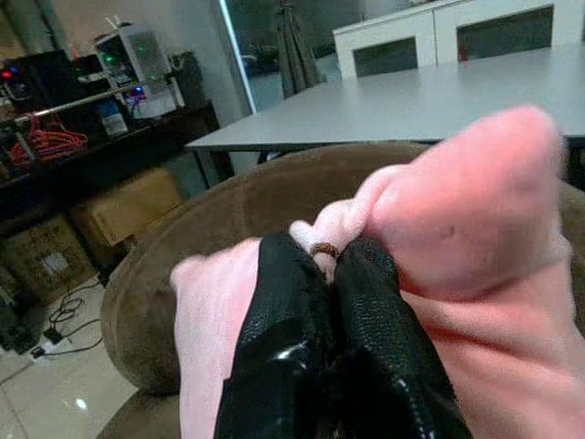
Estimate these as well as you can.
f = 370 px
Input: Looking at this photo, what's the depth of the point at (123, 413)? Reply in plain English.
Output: Roughly 69.3cm from the viewpoint.
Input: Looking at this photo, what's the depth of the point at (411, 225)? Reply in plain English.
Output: Roughly 8.6cm from the viewpoint.
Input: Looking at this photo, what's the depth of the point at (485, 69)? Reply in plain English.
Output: Roughly 92.1cm from the viewpoint.
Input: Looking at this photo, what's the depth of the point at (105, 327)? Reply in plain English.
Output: Roughly 66.2cm from the viewpoint.
